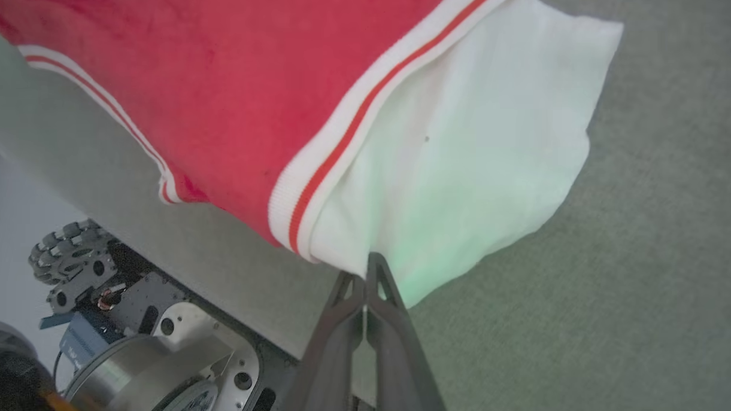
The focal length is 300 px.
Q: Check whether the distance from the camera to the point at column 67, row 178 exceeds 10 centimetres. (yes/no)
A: Yes
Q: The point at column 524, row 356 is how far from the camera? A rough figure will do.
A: Around 14 centimetres
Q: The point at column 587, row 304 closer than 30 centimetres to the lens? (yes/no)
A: Yes
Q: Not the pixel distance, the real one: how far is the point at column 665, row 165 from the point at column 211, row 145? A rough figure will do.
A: Around 20 centimetres
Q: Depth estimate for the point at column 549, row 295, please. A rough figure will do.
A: Around 13 centimetres
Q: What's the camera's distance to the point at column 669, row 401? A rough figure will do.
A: Around 12 centimetres
